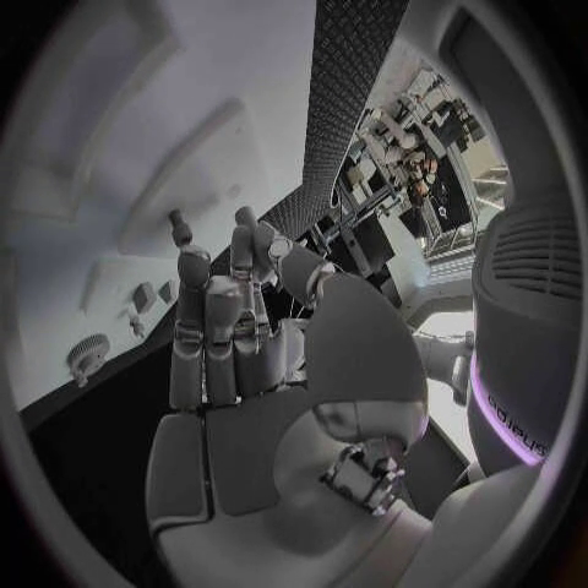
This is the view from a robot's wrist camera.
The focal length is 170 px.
Say the depth of the spot at pixel (304, 219). Tell me briefly.
The spot at pixel (304, 219) sits about 42.2 centimetres away.
How far off is the spot at pixel (304, 219) from the spot at pixel (423, 267)? Tell me briefly.
Just about 372.3 centimetres.
Could you estimate how far the spot at pixel (196, 203) is from the camera? Tell me briefly.
The spot at pixel (196, 203) sits about 10.7 centimetres away.
